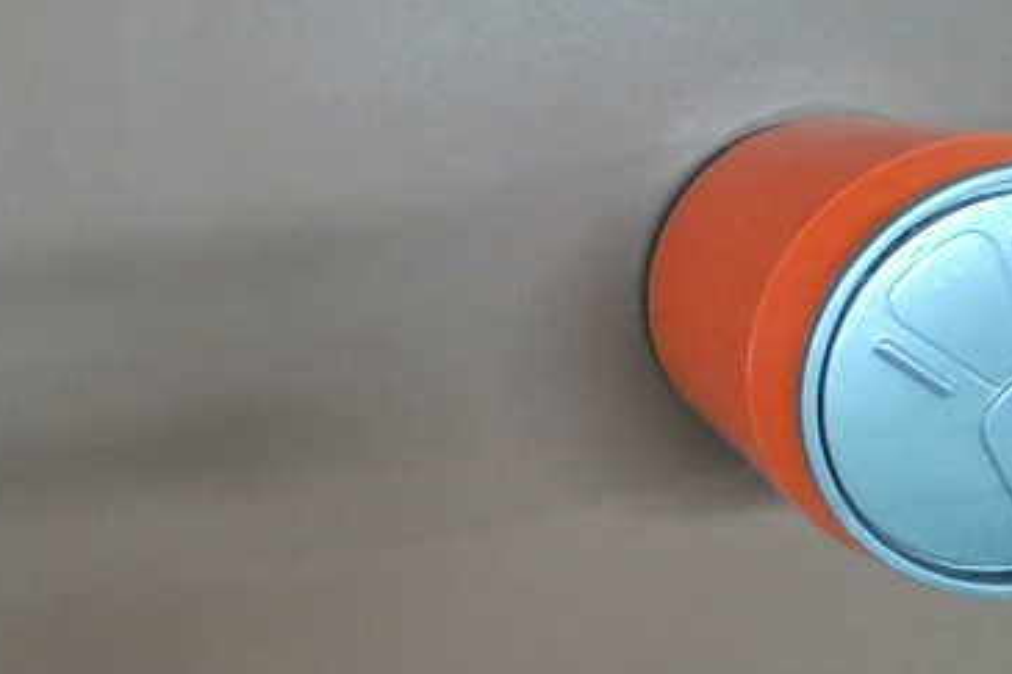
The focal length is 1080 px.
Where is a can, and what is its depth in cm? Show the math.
Pixel: (963, 339)
Edge pixels: (922, 578), (969, 134)
Size in pixels = √((969 - 922)² + (578 - 134)²) = 446 px
Real size ≈ 16.8 cm
Depth = focal length · real size / size in pixels = 1080 · 16.8 / 446 = 40.7 cm
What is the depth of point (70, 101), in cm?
57.1
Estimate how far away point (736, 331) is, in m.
0.447
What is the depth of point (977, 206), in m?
0.373
